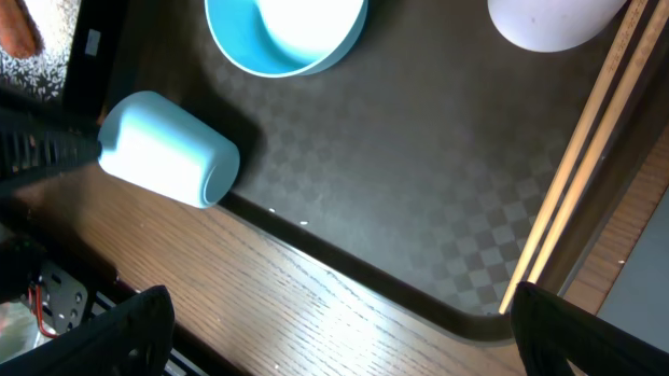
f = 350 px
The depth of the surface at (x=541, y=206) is 9.1 inches.
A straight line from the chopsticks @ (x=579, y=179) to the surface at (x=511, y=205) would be 1.7 inches long.
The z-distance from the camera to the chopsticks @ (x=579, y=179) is 8.6 inches.
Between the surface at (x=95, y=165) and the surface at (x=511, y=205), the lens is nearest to the surface at (x=511, y=205).
